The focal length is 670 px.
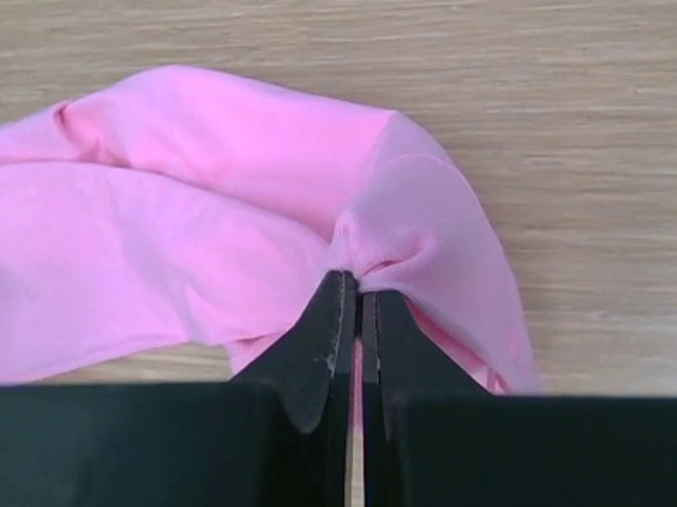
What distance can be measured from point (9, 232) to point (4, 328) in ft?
0.215

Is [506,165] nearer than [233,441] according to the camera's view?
No

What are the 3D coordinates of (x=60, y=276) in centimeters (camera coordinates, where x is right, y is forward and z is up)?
(-18.5, 45.9, -1.5)

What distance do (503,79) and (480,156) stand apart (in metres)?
0.053

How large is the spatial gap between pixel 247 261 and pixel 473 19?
0.214m

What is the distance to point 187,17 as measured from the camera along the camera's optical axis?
0.483 m

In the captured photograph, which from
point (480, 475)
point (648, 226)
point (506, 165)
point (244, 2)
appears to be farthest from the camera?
point (244, 2)

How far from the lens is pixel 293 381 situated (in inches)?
3.41

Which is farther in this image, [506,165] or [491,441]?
[506,165]

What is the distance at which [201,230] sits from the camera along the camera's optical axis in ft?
1.281

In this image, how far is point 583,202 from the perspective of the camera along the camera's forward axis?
385 mm

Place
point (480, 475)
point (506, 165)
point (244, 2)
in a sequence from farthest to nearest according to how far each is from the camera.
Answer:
point (244, 2), point (506, 165), point (480, 475)

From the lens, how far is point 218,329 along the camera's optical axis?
0.391 m

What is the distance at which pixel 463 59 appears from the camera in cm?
42.1

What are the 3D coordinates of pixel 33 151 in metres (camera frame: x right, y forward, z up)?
(-0.207, 0.462, 0.070)

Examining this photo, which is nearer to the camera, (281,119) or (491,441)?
(491,441)

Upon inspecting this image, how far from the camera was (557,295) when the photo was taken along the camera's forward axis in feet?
1.247

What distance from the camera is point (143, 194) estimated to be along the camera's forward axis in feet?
1.386

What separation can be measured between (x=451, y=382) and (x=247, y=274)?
29.9cm

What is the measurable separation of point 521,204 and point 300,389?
335 mm

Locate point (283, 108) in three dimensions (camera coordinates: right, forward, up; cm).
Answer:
(-3.3, 40.4, 8.8)

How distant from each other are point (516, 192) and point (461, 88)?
7.7cm

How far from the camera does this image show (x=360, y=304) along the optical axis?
12.3 centimetres
